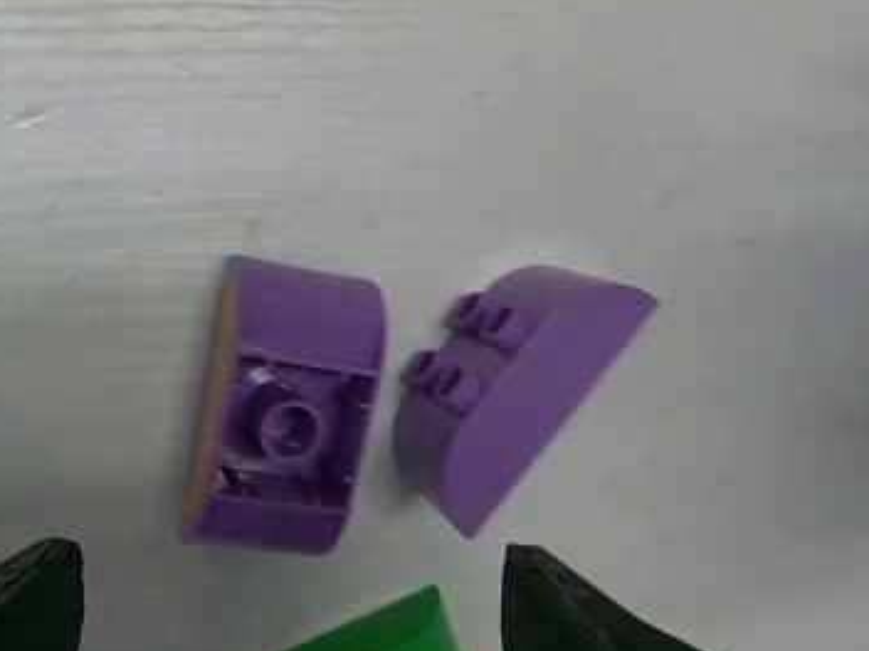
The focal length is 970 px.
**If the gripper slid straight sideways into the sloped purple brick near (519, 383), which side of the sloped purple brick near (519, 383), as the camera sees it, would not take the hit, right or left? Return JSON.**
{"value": "right"}

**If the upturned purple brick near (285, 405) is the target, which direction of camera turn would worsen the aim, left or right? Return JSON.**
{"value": "right"}

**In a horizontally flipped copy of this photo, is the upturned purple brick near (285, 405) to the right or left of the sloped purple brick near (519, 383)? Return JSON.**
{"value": "right"}

